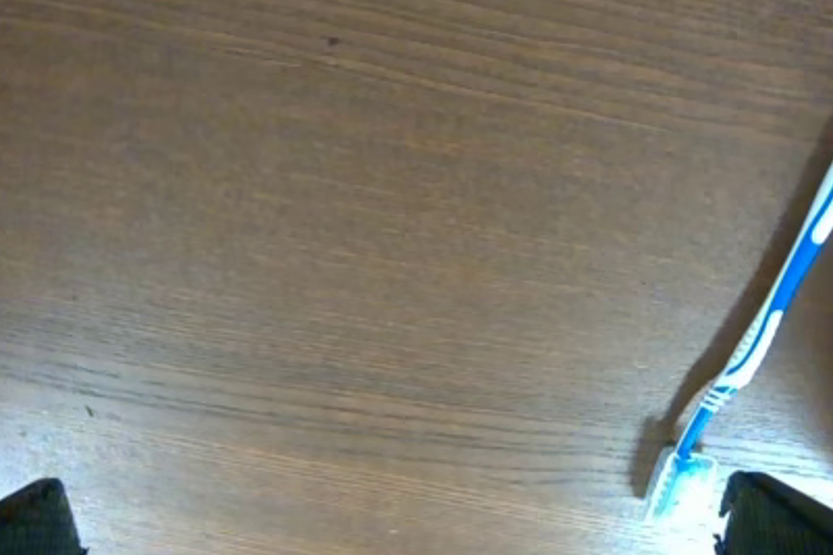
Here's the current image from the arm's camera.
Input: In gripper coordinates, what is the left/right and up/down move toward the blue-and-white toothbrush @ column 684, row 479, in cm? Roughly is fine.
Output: The sideways and vertical offset from the gripper's axis to the blue-and-white toothbrush @ column 684, row 479 is 13 cm to the right and 15 cm down.
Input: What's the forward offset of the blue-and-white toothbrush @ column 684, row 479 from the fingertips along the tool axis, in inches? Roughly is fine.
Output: The forward distance from the fingertips along the approach axis to the blue-and-white toothbrush @ column 684, row 479 is 6 in.
